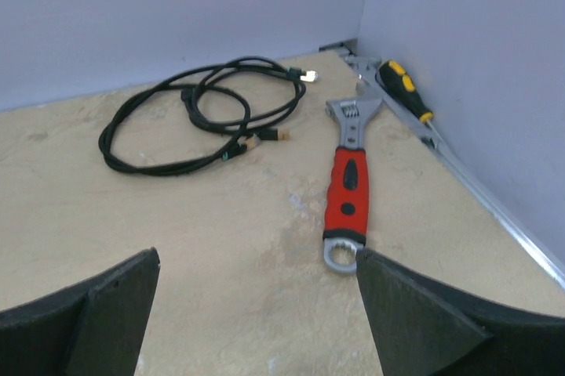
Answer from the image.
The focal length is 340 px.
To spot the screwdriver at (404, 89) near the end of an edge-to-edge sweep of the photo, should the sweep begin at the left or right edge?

left

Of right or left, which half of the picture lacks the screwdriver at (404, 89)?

left

